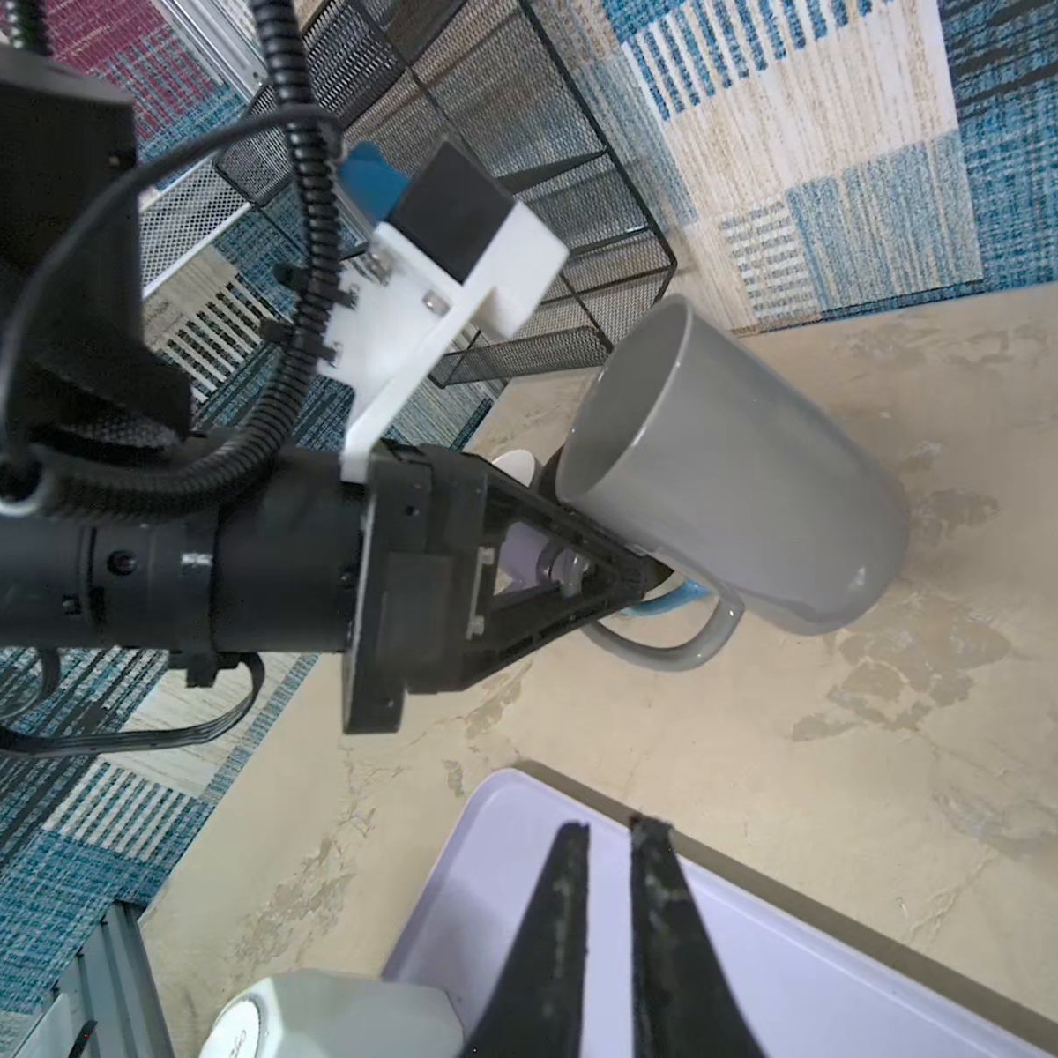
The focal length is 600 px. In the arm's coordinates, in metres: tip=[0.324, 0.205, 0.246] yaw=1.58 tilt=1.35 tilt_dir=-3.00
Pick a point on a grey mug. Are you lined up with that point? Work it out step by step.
Grey mug: pixel (735, 485)
Spot straight below the gripper: below the picture
Gap right in the picture ≈ 0.027 m
Gap up in the picture ≈ 0.112 m
Picture right, in the arm's axes = (cos(yaw), sin(yaw)) = (cos(1.58), sin(1.58)) = (-0.009, 1.000)
Picture up, in the arm's axes = (-sin(yaw), cos(yaw)) = (-1.000, -0.009)
Move = gap right · picture right + gap up · picture up = 0.027 · (-0.009, 1.000) + 0.112 · (-1.000, -0.009) = (-0.112, 0.026) m
Goal = tip + move = (0.324, 0.205) + (-0.112, 0.026) = (0.212, 0.231) m
Length of the move = √((-0.112)² + 0.026²) = 0.115 m
Lined up (within 0.02 m)? 0.115 ≥ 0.02, so no
